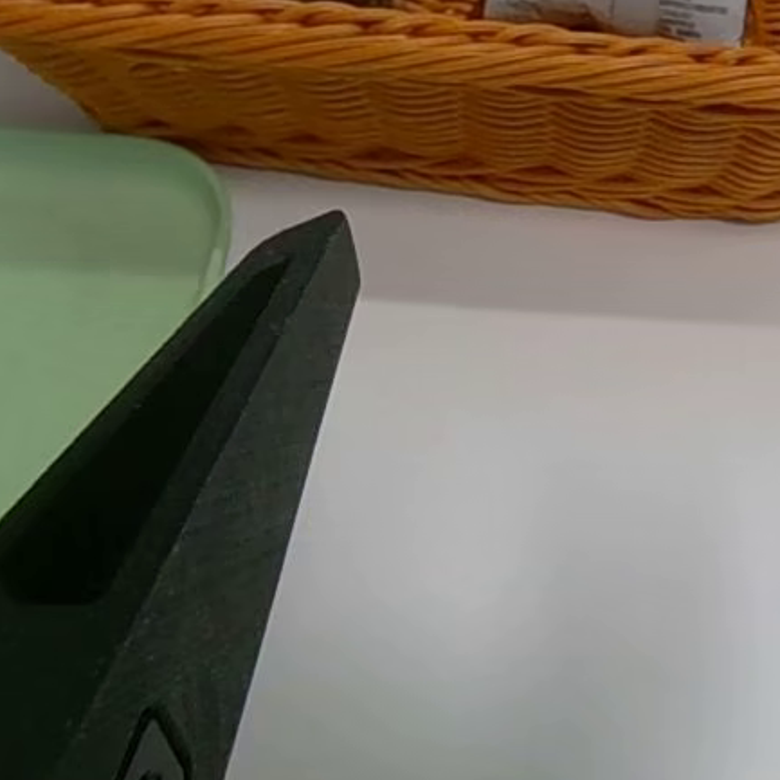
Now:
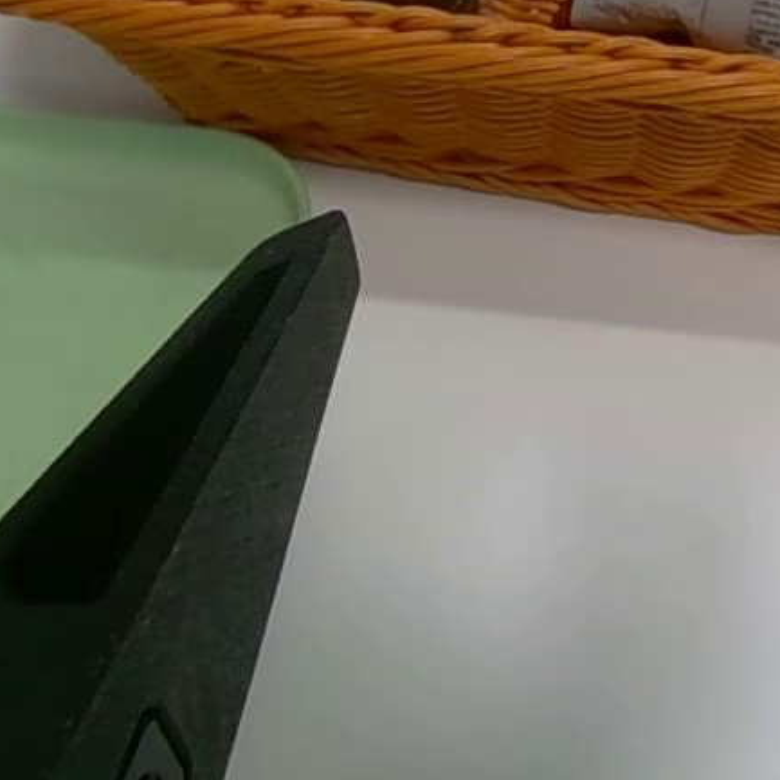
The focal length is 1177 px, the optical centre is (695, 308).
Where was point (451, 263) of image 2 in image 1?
[374, 259]
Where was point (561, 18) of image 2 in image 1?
[473, 15]
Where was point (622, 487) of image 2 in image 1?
[549, 466]
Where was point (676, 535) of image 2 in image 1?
[604, 510]
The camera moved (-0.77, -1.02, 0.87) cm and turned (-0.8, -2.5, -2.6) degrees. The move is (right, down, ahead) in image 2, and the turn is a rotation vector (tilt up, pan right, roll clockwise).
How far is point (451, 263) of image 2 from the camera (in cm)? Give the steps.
Same point in image 1: (374, 259)
Lens distortion: small
Without the rotation = (374, 259) rotated by (0.8, 2.5, 2.6) degrees = (431, 230)
Parallax in y = 230 - 263 = -33 px
Pixels from centre = 230 - 308 = -78 px
Depth = (focal length × move down - pixels from centre × move ahead) / parallax = (1177 × (-1.02) - (-78) × 0.87) / (-33) = (-1200.54 - (-67.86)) / (-33) = -1132.68 / (-33) = 34.3 cm
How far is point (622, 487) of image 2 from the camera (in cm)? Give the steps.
Same point in image 1: (549, 466)
Lens distortion: small
Without the rotation = (549, 466) rotated by (0.8, 2.5, 2.6) degrees = (595, 443)
Parallax in y = 443 - 487 = -44 px
Pixels from centre = 443 - 308 = 135 px
Depth = (focal length × move down - pixels from centre × move ahead) / parallax = (1177 × (-1.02) - 135 × 0.87) / (-44) = (-1200.54 - 117.45) / (-44) = -1317.99 / (-44) = 30.0 cm
